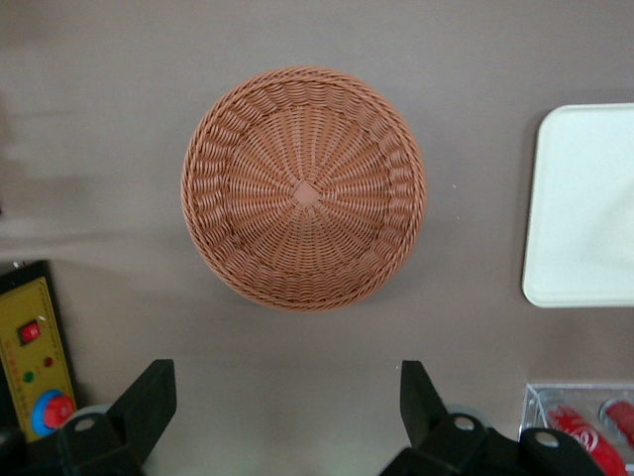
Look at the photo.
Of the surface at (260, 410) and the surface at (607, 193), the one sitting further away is the surface at (260, 410).
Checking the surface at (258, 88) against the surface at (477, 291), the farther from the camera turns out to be the surface at (477, 291).
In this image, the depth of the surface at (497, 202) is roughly 51 centimetres.
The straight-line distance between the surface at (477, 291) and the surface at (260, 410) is 38 centimetres.
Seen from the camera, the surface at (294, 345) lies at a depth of 57 centimetres.
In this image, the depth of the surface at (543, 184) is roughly 50 centimetres.
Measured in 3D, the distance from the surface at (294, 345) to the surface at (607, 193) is 47 centimetres.
